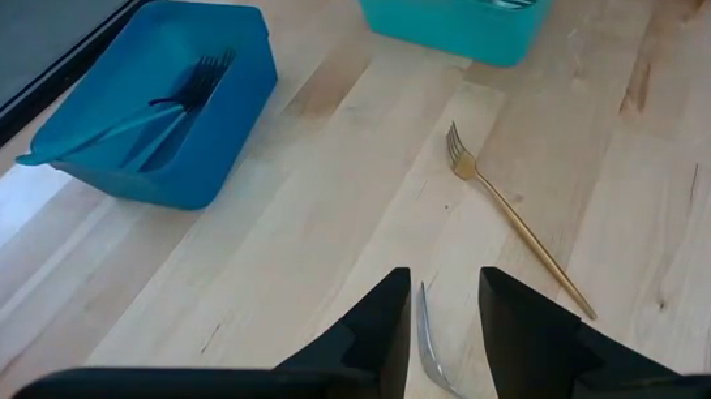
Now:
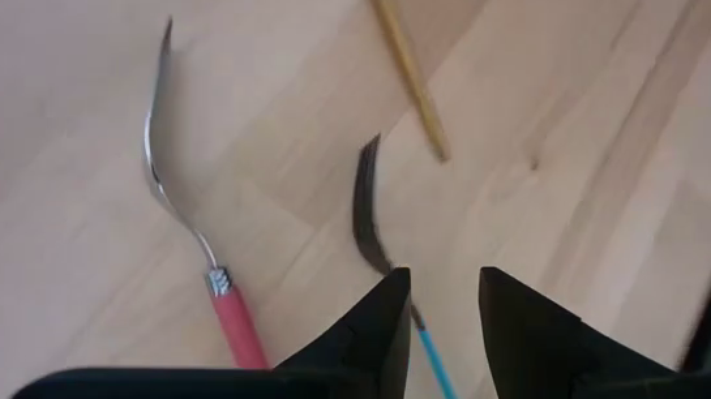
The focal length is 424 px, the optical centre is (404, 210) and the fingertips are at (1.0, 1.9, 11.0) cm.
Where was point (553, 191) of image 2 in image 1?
[684, 319]
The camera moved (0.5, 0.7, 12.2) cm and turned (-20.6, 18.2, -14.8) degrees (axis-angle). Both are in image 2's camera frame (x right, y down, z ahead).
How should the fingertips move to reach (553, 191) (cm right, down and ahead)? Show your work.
Match in image 1: (684, 319)
Lens distortion: too large to triangulate
Depth: about 20.4 cm
Right of the camera = (x - centre x) * depth / focal length = (553 - 404) * 20.4 / 424 = 7.2 cm
Down from the camera = (y - centre y) * depth / focal length = (191 - 210) * 20.4 / 424 = -0.9 cm
From the fingertips = (right, down, depth) - fingertips = (7.2, -0.9, 20.4) - (1.0, 1.9, 11.0) = (6.2, -2.8, 9.4) cm
Would closing now pinch that exact spot? no
